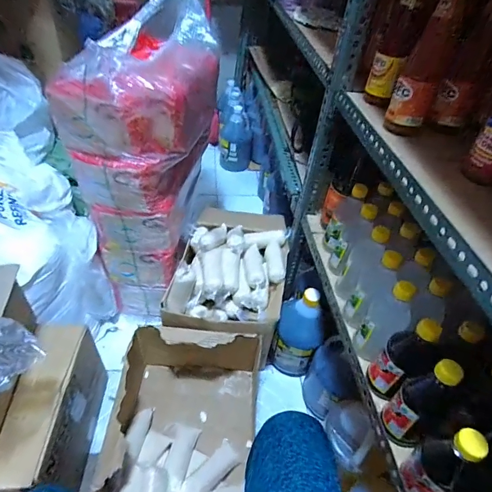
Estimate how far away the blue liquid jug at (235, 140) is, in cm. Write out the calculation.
Edge pixels: (235, 110), (235, 172)
True size ≈ 29.2 cm
Size in pixels = 172 − 110 = 62 px
Focal length ≈ 350 px
Depth = focal length × true size / size in pixels = 350 × 29.2 / 62 = 164.8 cm
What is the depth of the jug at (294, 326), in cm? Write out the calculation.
Edge pixels: (308, 287), (296, 377)
True size ≈ 23.5 cm
Size in pixels = √((308 − 296)² + (377 − 287)²) = 91 px
Depth = focal length × true size / size in pixels = 350 × 23.5 / 91 = 90.4 cm
